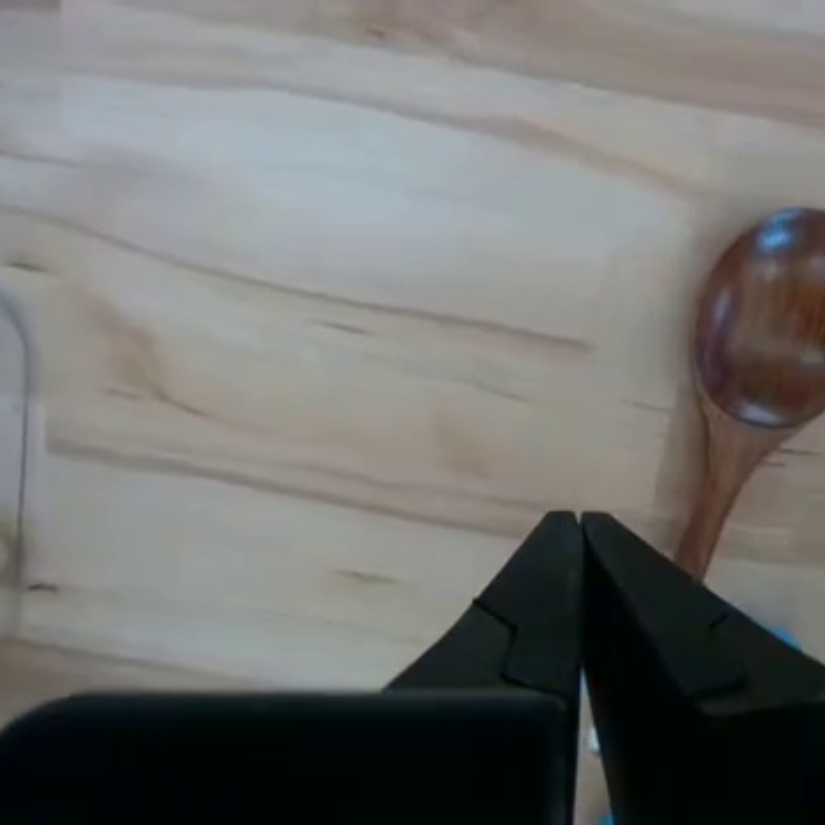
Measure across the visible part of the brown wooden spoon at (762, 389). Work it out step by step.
Real size ≈ 4.7 cm
Edge pixels: (690, 334), (807, 423)
Size in pixels = √((807 − 690)² + (423 − 334)²) = 147 px
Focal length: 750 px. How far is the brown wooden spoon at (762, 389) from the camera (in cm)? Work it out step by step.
Depth = focal length × real size / size in pixels = 750 × 4.7 / 147 = 24.0 cm
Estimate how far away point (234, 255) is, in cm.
24.8
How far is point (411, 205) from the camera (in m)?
0.24
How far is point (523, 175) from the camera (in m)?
0.24
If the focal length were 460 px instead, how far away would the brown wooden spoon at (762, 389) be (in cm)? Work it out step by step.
Depth = focal length × real size / size in pixels = 460 × 4.7 / 147 = 14.7 cm
